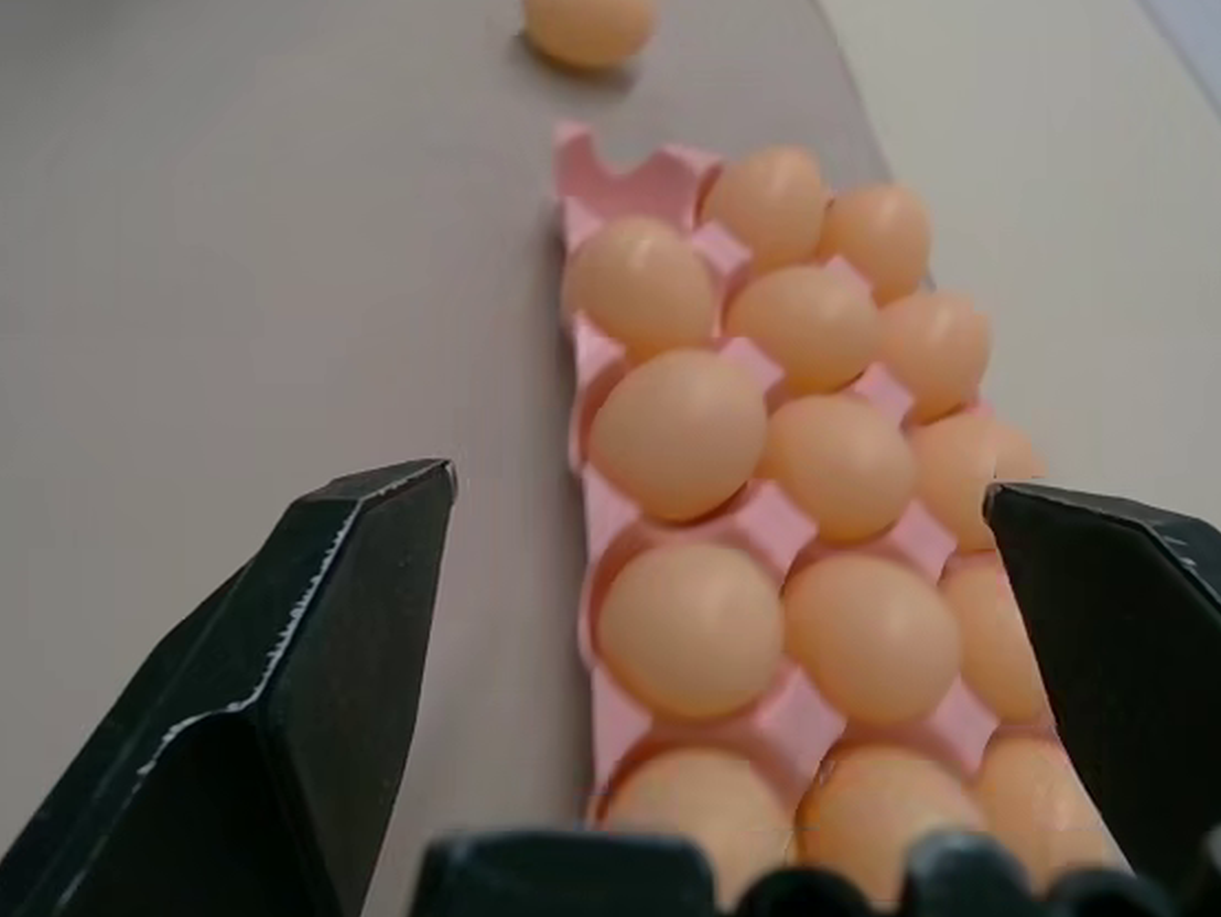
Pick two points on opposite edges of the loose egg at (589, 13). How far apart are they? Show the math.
Physical size ~ 5.0 cm
Opposite edges: (523, 13), (655, 13)
Size in pixels = 655 - 523 = 132 px
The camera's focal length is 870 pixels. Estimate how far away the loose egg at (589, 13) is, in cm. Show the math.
Depth = focal length * physical size / size in pixels = 870 * 5.0 / 132 = 33.0 cm
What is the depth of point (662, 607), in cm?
18.0
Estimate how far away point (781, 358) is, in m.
0.24
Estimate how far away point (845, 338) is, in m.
0.24
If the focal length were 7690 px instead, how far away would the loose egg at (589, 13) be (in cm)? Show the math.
Depth = focal length * physical size / size in pixels = 7690 * 5.0 / 132 = 291.3 cm
